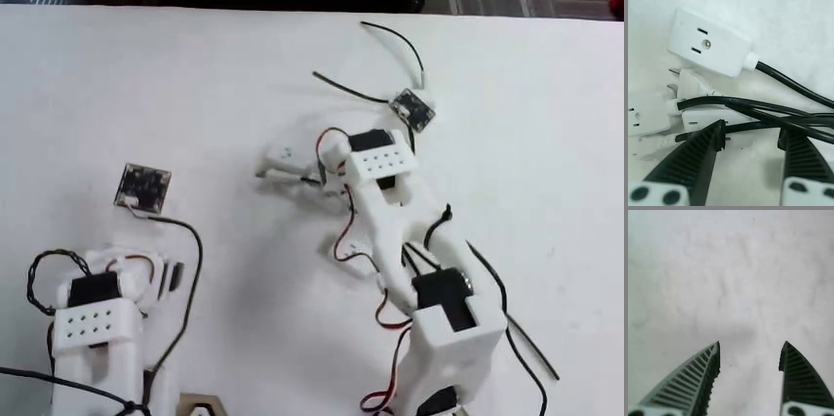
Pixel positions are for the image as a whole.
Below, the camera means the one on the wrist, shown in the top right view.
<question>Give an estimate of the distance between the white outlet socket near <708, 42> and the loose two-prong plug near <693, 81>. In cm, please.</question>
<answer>Around 3.0 cm.</answer>
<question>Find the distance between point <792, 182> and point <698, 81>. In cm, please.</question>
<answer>Around 8.8 cm.</answer>
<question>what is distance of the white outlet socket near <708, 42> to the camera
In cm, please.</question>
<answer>Around 11.7 cm.</answer>
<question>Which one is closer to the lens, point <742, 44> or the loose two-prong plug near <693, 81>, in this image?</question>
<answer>Point <742, 44>.</answer>
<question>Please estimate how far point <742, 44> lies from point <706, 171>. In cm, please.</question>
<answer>Around 7.3 cm.</answer>
